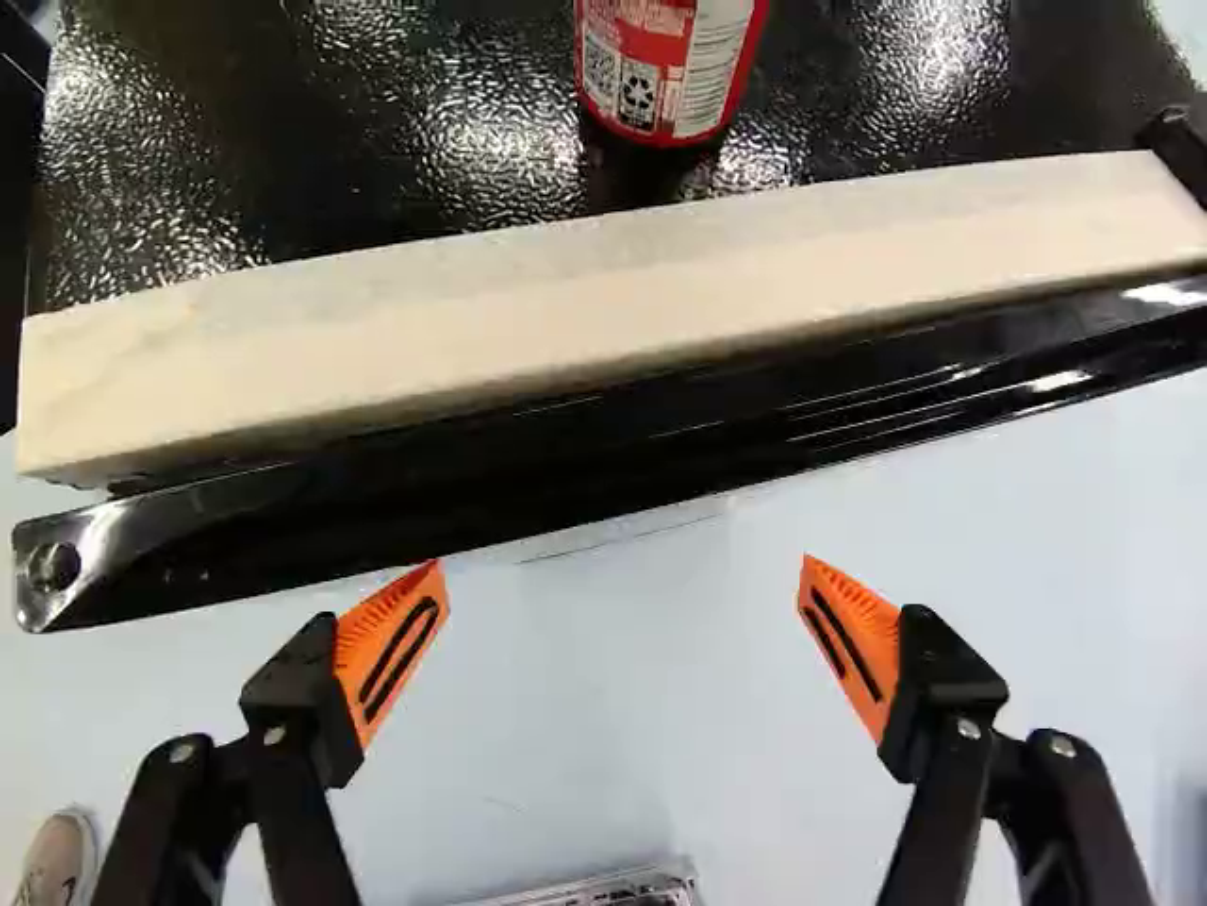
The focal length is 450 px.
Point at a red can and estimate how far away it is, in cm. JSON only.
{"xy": [672, 67], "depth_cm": 12.6}
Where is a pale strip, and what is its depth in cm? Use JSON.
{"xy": [623, 295], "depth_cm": 14.3}
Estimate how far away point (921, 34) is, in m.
0.176
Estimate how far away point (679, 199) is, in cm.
15.6
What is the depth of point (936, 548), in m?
0.971
